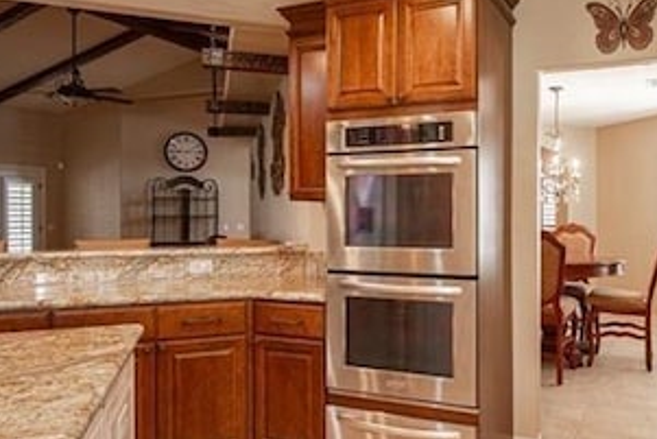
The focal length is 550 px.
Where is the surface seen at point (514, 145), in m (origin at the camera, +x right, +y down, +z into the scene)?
(1.03, -0.40, 2.84)

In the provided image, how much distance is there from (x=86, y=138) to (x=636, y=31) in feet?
29.6

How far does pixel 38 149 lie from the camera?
32.4 ft

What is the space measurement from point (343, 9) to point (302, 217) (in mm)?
1705

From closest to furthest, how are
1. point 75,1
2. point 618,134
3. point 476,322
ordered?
point 476,322, point 75,1, point 618,134

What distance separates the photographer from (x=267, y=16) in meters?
3.52

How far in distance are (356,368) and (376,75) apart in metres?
1.41

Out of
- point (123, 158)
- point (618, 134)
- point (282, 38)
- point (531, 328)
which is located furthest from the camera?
point (123, 158)

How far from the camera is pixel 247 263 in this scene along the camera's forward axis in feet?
12.7

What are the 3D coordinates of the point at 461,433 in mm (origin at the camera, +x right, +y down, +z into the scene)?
(618, 964, 2393)

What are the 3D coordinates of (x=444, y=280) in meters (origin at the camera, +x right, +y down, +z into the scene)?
(0.55, 0.28, 2.44)

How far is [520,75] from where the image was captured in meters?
2.83

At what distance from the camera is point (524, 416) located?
2.84 metres

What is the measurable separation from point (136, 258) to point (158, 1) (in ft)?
5.06

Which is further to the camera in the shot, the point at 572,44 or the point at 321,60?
the point at 321,60

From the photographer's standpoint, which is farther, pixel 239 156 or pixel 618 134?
pixel 239 156

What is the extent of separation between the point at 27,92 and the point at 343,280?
7.77 m

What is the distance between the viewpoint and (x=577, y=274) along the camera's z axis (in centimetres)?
432

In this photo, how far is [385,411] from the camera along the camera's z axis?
261cm

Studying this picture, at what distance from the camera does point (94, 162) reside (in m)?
9.65

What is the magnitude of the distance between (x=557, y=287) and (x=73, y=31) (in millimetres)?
6291

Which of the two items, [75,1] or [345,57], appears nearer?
[345,57]

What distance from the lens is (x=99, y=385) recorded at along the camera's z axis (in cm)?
142
